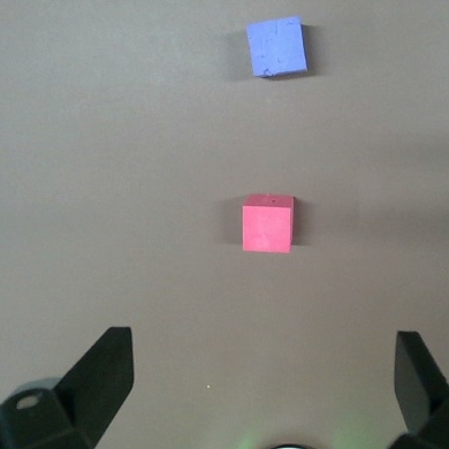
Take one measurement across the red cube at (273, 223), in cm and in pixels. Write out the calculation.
Real span ≈ 6.3 cm
Endpoints: (242, 223), (293, 223)
Span in pixels = 293 − 242 = 51 px
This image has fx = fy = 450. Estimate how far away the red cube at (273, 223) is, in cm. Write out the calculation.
Depth = focal length × real span / span in pixels = 450 × 6.3 / 51 = 55.6 cm
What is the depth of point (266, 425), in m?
0.69
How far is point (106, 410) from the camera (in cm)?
13.3
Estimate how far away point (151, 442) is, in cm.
70.9
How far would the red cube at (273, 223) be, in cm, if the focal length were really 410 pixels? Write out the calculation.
Depth = focal length × real span / span in pixels = 410 × 6.3 / 51 = 50.6 cm
